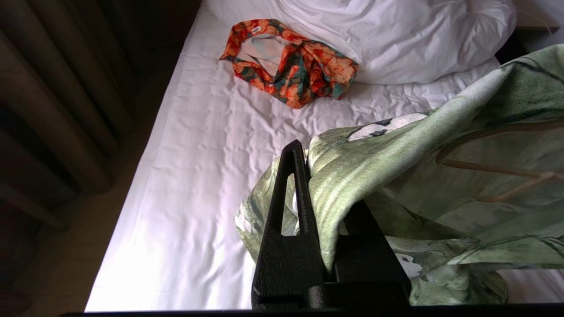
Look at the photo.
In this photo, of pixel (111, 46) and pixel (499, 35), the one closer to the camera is pixel (499, 35).
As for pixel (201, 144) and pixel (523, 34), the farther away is pixel (523, 34).
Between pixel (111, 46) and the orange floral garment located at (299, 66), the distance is 1.2 m.
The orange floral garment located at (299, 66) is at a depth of 0.8 m.
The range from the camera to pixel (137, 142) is 1.6 m.
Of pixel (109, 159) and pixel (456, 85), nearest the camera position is pixel (456, 85).
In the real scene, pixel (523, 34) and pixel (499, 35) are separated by 0.8 m, point to point.
